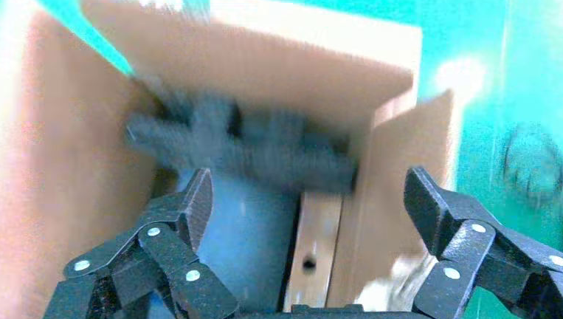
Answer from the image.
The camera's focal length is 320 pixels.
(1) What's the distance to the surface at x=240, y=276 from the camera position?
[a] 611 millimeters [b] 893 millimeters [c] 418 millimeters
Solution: [c] 418 millimeters
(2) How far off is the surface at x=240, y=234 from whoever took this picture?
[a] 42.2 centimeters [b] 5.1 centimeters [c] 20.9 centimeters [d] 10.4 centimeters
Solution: [a] 42.2 centimeters
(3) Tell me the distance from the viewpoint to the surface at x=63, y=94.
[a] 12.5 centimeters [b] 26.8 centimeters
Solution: [b] 26.8 centimeters
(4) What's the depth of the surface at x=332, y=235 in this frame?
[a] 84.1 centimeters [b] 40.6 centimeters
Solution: [b] 40.6 centimeters
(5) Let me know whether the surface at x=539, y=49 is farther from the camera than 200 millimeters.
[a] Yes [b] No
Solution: [a] Yes
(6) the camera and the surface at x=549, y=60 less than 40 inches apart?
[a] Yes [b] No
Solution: [a] Yes
